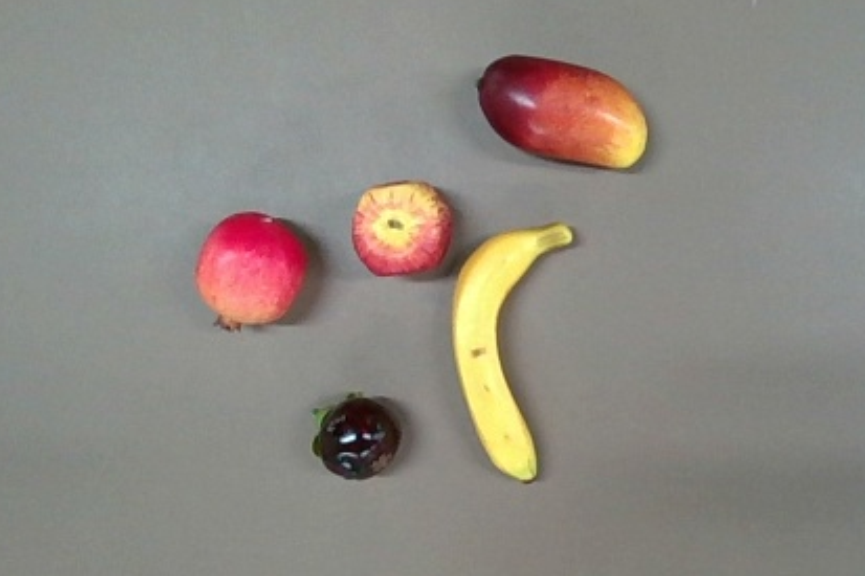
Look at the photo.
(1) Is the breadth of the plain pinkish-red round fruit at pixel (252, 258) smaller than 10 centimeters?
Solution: Yes.
